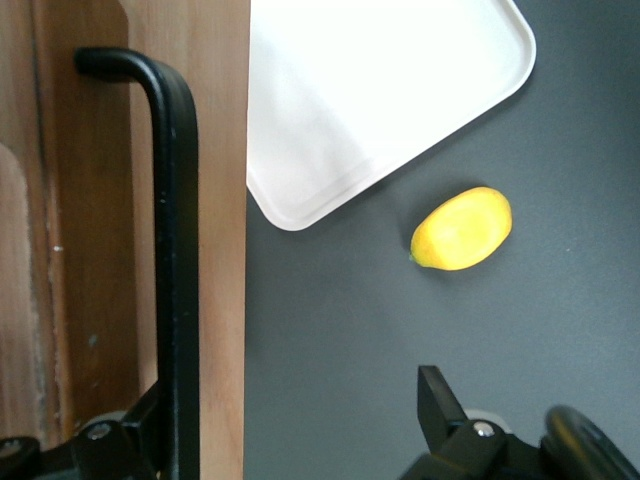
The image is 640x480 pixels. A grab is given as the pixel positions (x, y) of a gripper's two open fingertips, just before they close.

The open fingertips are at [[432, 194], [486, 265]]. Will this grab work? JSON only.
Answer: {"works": true}

